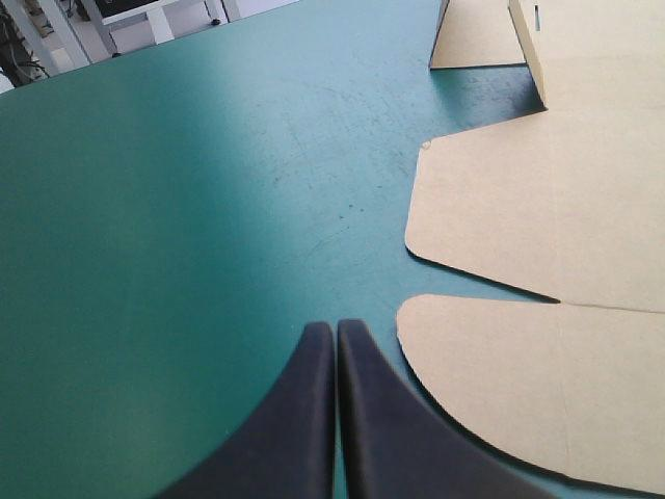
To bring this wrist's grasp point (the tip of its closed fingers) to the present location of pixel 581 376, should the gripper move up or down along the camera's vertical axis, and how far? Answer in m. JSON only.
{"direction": "down", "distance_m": 0.048}

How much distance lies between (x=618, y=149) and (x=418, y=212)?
15.7cm

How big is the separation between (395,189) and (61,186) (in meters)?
0.311

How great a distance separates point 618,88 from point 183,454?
1.410 feet

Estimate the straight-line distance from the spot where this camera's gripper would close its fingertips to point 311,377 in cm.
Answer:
3.1

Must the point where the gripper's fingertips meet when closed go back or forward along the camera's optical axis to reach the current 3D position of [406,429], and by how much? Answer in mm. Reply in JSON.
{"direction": "back", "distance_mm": 47}

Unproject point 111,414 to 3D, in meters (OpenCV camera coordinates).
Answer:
(-0.126, 0.111, 0.302)

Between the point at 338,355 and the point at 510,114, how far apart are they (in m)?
0.388

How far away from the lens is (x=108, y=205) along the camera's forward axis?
17.61 inches

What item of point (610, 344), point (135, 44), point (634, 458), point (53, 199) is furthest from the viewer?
point (135, 44)

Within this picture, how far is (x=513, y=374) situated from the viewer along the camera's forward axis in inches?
10.81

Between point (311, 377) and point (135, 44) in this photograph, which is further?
point (135, 44)

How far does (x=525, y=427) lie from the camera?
255mm

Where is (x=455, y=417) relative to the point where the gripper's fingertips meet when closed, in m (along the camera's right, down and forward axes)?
(0.063, 0.067, 0.144)

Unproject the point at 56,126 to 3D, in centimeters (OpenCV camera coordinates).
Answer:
(-29.6, -10.7, 56.6)

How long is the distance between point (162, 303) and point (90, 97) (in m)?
0.356

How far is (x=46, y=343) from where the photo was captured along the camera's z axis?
350mm

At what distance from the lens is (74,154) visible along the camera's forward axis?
1.702 ft

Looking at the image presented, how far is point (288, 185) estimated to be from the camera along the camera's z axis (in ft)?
1.388

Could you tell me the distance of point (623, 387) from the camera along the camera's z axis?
0.261 m

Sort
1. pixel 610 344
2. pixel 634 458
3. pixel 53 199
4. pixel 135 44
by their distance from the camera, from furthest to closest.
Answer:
pixel 135 44 → pixel 53 199 → pixel 610 344 → pixel 634 458

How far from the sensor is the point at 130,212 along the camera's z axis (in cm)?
43.5

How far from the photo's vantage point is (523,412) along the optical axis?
0.260 meters

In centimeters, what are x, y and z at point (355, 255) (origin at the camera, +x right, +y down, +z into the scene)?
(1.9, 2.2, 35.5)

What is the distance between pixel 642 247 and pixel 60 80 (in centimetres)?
65.2

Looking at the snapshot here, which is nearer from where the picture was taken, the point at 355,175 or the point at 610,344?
the point at 610,344

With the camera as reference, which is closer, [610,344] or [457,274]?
[610,344]
